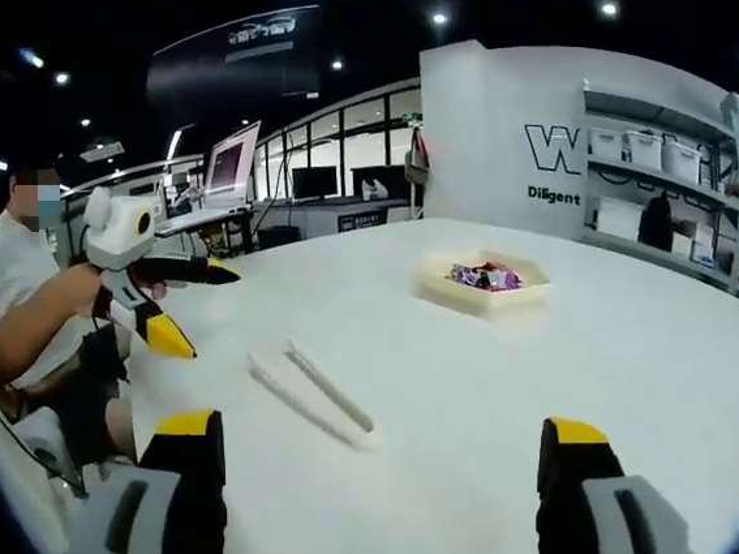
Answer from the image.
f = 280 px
[request] Give me the depth of the point at (351, 291). I need it in cm. Tell me briefly.
[reply] Approximately 41.6 cm.
[request] What's the camera depth reading for the point at (228, 325)? I need it in cm. Tell me briefly.
[reply] Estimated at 32.1 cm.
[request] Is the point at (572, 277) more distant from the camera than 100 cm? True or false?
[reply] false
[request] Say the depth of the point at (497, 489). I need it in cm. Tell me briefly.
[reply] 11.2 cm, roughly.
[request] Tell me the distance from the camera to the point at (293, 370). I need it in cm. Tell me briefly.
[reply] Estimated at 23.6 cm.
[request] Distance from camera: which is greater, the point at (353, 183) or the point at (398, 295)? Tell me briefly.
[reply] It would be the point at (353, 183).
[request] The point at (572, 277) from the point at (293, 370), distance? I need it in cm. Tell me briefly.
[reply] About 54.2 cm.
